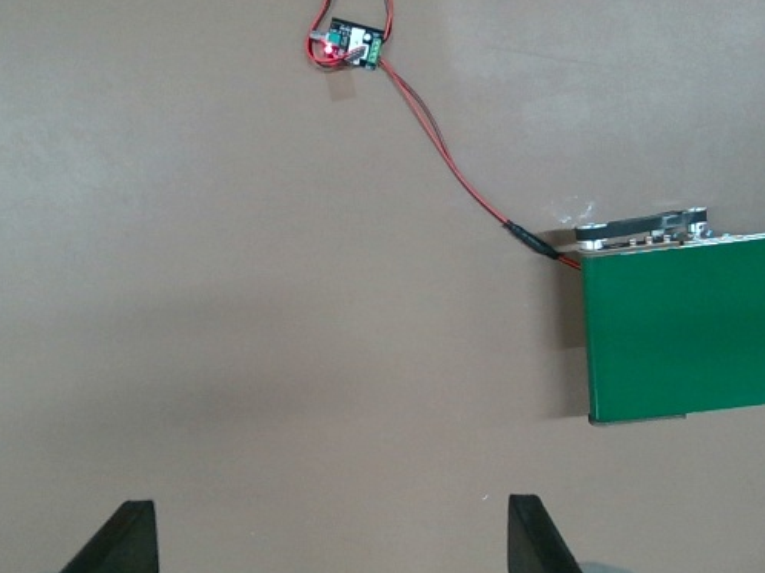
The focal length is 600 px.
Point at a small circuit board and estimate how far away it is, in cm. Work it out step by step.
Position in the image: (357, 42)
Edges: (325, 36), (380, 51)
Apparent span = sqrt((380 - 325)^2 + (51 - 36)^2) = 57 px
Actual span: about 5.1 cm
Depth = focal length * actual span / apparent span = 600 * 5.1 / 57 = 53.7 cm
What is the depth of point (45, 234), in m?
0.58
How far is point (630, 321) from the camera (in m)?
0.51
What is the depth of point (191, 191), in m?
0.57
